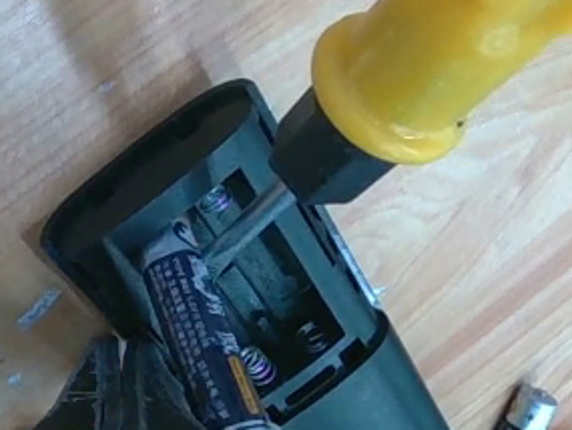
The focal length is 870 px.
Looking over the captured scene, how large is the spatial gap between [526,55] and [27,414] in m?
0.100

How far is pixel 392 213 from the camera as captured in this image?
18.1cm

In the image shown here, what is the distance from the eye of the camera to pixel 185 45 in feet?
0.438

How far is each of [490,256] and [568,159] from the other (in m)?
0.028

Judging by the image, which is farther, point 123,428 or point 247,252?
point 247,252

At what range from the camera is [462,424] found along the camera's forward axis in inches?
9.23

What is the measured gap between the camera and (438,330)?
0.686 ft

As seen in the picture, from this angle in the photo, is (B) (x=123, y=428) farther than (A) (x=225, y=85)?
No

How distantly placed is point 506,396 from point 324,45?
168 mm

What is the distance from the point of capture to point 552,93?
0.646 feet

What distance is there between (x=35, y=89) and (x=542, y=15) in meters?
0.069

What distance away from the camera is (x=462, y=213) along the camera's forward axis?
196mm

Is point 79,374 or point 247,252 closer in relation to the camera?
point 79,374

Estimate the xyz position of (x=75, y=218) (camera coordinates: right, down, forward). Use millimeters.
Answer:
(-33, 0, 131)

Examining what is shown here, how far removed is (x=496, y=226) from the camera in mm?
205

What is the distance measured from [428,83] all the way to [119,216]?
56 millimetres

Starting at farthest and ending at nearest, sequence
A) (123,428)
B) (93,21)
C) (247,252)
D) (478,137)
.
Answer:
(478,137), (247,252), (93,21), (123,428)

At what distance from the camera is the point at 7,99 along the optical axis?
0.118 meters

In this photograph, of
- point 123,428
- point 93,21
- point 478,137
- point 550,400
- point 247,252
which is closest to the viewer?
point 123,428

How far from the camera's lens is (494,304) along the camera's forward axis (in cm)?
21.8

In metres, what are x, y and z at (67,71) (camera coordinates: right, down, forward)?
(-0.032, -0.021, 0.122)

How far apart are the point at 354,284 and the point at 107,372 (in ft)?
0.178

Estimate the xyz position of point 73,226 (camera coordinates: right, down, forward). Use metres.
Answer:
(-0.033, 0.002, 0.130)
